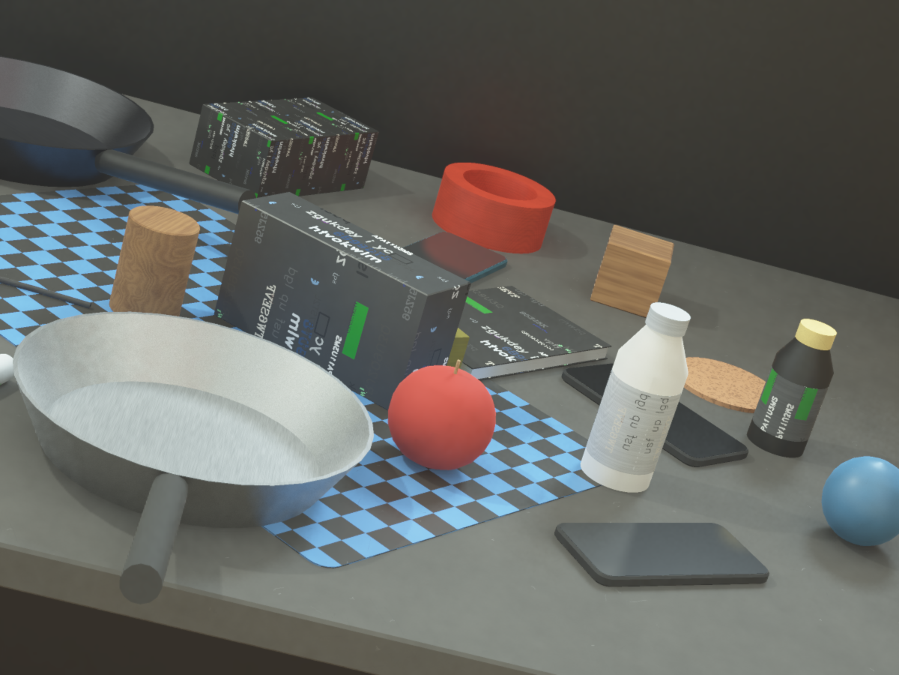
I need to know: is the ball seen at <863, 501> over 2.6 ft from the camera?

Yes.

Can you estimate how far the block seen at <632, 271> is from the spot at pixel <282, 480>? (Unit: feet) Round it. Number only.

2

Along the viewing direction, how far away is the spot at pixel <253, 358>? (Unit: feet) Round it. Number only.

4

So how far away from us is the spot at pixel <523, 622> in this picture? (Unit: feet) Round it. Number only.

4

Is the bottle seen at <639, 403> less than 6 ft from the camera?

Yes.

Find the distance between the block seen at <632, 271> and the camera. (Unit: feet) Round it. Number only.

6

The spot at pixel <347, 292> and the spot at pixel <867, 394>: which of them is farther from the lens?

spot at pixel <867, 394>

